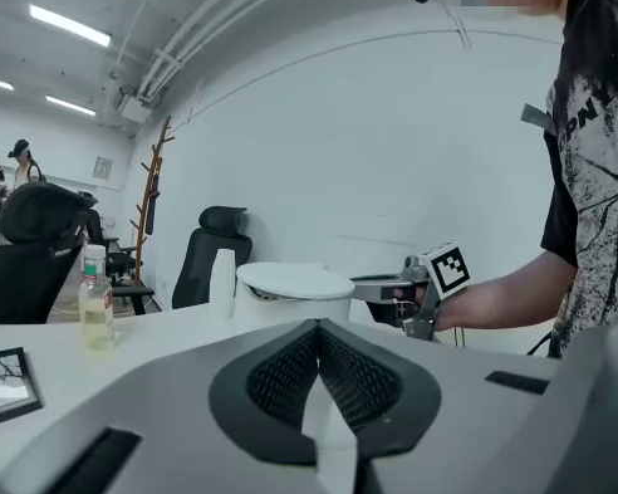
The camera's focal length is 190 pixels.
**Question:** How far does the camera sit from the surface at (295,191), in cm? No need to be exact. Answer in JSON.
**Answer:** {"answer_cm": 88}

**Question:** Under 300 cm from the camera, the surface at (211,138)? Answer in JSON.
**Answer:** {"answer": true}

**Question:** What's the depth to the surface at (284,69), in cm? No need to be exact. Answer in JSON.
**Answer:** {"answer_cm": 97}

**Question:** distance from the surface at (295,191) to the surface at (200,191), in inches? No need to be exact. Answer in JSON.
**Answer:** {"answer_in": 38}

